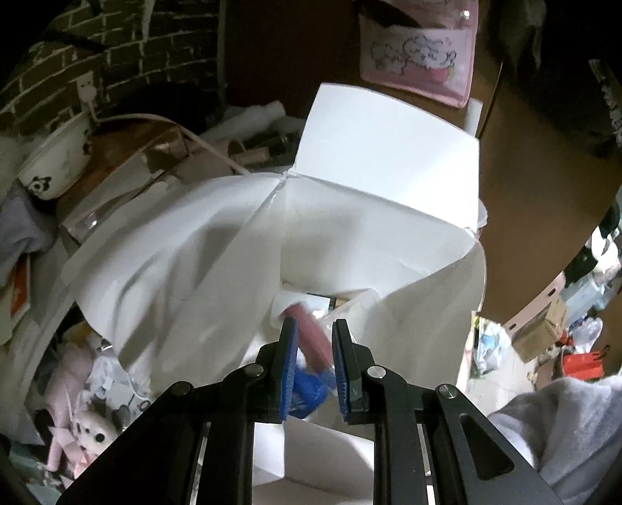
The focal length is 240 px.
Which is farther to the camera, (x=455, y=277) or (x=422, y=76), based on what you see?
(x=422, y=76)

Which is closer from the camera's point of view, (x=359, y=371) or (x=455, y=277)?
(x=359, y=371)

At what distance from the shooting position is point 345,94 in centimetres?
13.1

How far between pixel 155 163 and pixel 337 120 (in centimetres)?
19.0

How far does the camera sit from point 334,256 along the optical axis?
8.17 inches

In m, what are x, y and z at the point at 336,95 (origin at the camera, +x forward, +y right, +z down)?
(0.132, 0.018, -0.115)

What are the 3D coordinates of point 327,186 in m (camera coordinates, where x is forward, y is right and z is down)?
(0.153, 0.011, -0.052)

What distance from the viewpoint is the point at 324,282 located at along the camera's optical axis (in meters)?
0.24

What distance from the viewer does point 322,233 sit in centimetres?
18.9

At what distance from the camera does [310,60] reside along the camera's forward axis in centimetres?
34.0

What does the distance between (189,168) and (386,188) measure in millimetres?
224

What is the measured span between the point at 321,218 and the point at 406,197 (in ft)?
0.21

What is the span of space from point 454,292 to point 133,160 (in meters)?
0.31

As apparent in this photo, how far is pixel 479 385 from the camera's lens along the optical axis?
695 mm

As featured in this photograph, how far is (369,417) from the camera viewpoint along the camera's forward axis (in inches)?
2.54

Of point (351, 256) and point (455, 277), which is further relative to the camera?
point (351, 256)

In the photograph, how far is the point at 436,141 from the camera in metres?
0.13
